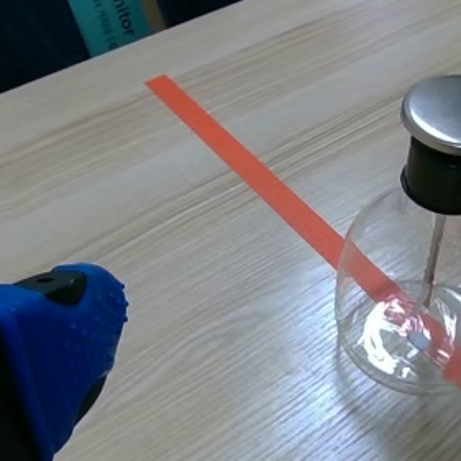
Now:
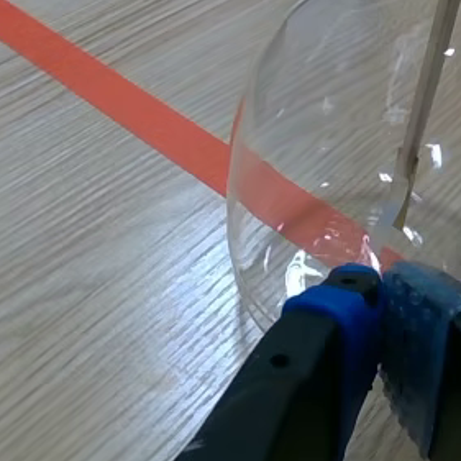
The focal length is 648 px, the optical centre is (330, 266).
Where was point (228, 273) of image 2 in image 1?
[334, 319]
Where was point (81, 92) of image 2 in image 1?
[265, 198]
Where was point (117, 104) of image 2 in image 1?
[285, 207]
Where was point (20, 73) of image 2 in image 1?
[232, 182]
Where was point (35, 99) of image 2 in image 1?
[240, 200]
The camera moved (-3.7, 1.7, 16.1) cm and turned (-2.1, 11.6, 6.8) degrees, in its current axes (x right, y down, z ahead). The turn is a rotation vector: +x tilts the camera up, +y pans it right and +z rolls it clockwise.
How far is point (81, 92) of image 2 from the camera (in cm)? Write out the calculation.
Same point in image 1: (265, 198)
Lens distortion: small
Without the rotation = (265, 198) rotated by (2.1, -11.6, -6.8) degrees = (118, 187)
Shift in y = 187 - 92 = 95 px
Pixels from centre = 187 - 266 = -79 px
Depth = (focal length · move down - pixels from centre · move ahead) / shift = (648 · 1.7 - (-79) · 16.1) / 95 = (1101.6 - (-1271.9)) / 95 = 2373.5 / 95 = 25.0 cm
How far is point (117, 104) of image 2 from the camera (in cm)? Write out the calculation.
Same point in image 1: (285, 207)
Lens distortion: small
Without the rotation = (285, 207) rotated by (2.1, -11.6, -6.8) degrees = (141, 194)
Shift in y = 194 - 104 = 90 px
Pixels from centre = 194 - 266 = -72 px
Depth = (focal length · move down - pixels from centre · move ahead) / shift = (648 · 1.7 - (-72) · 16.1) / 90 = (1101.6 - (-1159.2)) / 90 = 2260.8 / 90 = 25.1 cm
